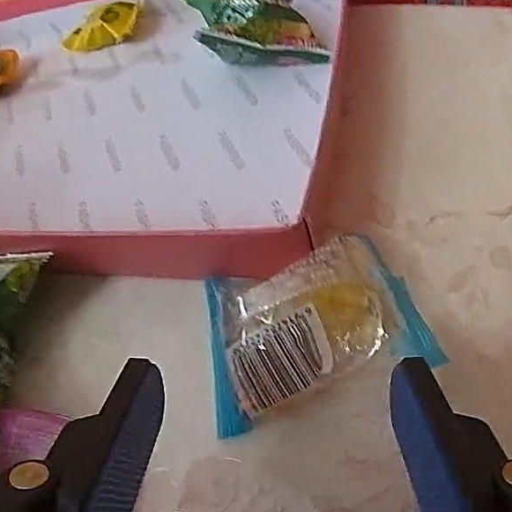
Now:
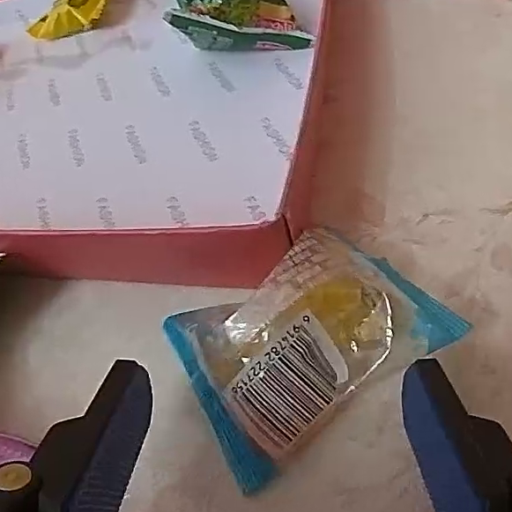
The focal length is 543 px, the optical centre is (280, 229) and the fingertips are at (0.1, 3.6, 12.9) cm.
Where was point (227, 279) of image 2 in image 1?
[254, 277]
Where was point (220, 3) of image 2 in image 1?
[245, 23]
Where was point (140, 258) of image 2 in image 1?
[175, 257]
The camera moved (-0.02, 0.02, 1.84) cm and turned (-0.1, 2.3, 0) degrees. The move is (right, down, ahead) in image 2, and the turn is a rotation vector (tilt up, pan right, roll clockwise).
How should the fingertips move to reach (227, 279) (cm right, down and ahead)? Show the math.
Same point in image 1: (254, 277)
Lens distortion: small
Corrected for the turn = (254, 277) rotated by (0.1, -2.3, 0) degrees = (232, 276)
Parallax in x = 232 - 227 = 5 px, too small to triangulate
Depth ≈ 14.6 cm
Right of the camera = (x - centre x) · depth / focal length = (227 - 280) · 14.6 / 543 = -1.4 cm
Down from the camera = (y - centre y) · depth / focal length = (279 - 229) · 14.6 / 543 = 1.3 cm
From the fingertips = (right, down, depth) - fingertips = (-1.4, 1.3, 14.6) - (0.1, 3.6, 12.9) = (-1.5, -2.3, 1.7) cm
Is that point where the fingertips would close? no
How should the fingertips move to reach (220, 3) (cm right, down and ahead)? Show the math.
Same point in image 1: (245, 23)
Lens distortion: too large to triangulate
Depth ≈ 19.2 cm
Right of the camera ≈ -2.3 cm
Down from the camera ≈ -8.5 cm
From the fingertips = (right, down, depth) - fingertips = (-2.3, -8.5, 19.2) - (0.1, 3.6, 12.9) = (-2.4, -12.1, 6.3) cm
Is that point where the fingertips would close? no
